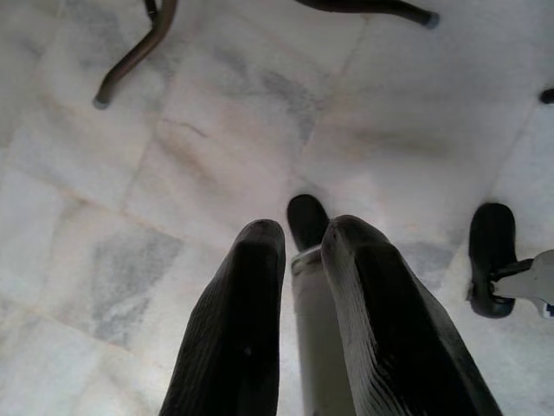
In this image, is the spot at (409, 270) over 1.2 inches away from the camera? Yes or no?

Yes.

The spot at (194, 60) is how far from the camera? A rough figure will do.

26 inches.

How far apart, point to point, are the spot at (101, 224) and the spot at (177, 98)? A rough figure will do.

11 inches.

